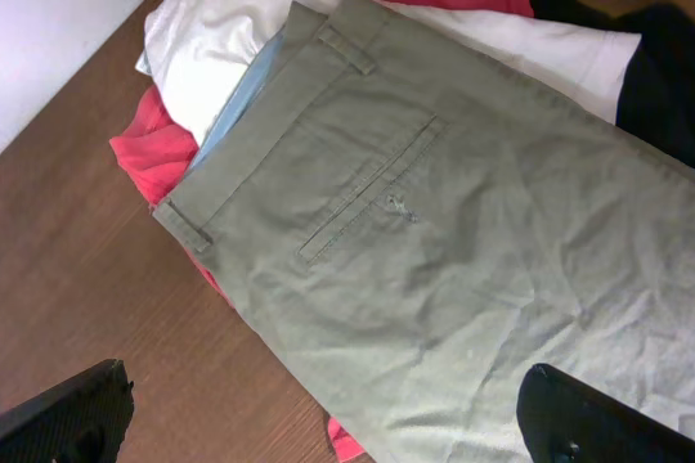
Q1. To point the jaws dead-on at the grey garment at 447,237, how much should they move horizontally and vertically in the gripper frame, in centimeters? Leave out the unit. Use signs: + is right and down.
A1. [8, 4]

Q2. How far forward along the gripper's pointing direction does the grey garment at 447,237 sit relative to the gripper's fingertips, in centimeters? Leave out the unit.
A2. 17

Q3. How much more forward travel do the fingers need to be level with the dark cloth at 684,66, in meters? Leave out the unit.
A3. 0.23

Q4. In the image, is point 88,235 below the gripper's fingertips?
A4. No.

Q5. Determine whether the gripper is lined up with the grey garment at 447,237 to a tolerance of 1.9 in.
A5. No.

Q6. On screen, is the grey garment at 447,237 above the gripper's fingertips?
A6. Yes.

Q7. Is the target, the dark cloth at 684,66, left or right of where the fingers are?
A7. right

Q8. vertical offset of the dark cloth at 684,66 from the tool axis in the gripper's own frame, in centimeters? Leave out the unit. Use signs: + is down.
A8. -6

